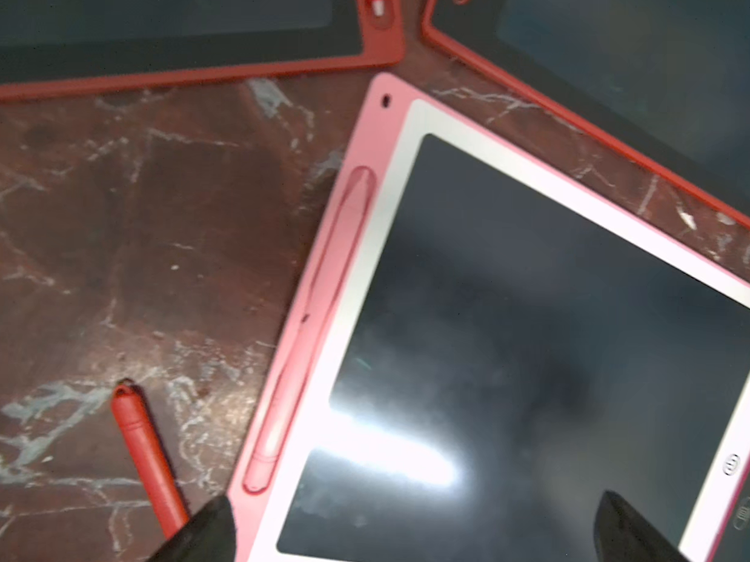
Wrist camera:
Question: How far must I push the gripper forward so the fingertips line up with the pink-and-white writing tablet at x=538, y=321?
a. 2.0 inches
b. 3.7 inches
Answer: b.

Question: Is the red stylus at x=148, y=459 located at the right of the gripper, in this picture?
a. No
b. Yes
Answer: a.

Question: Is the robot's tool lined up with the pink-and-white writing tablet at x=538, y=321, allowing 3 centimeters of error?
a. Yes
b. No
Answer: b.

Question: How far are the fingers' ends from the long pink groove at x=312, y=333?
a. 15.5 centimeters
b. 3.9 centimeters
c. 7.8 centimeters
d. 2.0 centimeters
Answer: c.

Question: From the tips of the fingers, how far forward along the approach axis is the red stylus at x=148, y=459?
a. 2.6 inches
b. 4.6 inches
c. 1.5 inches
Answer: c.

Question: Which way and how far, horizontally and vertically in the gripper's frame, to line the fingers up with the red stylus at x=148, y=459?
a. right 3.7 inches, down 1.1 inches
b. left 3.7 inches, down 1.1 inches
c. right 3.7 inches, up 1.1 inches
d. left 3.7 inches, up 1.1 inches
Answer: b.

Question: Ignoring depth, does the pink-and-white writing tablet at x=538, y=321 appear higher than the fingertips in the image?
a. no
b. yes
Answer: b.

